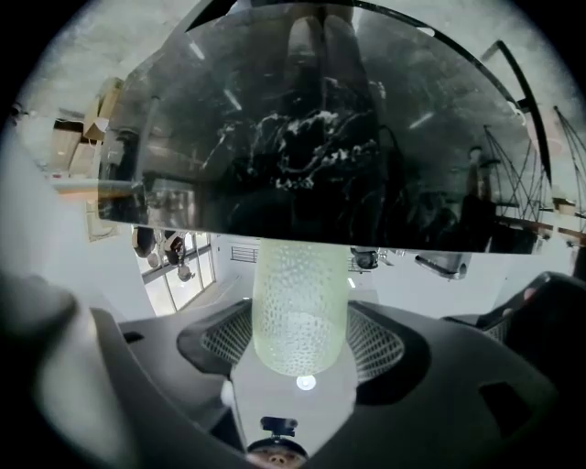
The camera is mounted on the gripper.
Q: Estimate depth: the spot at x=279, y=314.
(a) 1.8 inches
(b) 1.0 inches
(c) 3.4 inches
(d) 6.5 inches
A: (c) 3.4 inches
